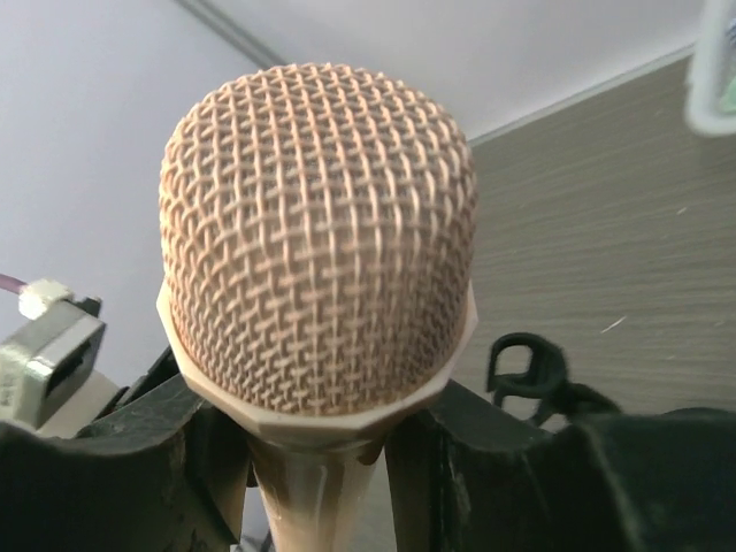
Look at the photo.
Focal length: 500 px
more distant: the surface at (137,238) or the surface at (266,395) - the surface at (137,238)
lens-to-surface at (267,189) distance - 6 centimeters
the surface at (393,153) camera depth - 7 centimeters
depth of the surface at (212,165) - 6 centimeters
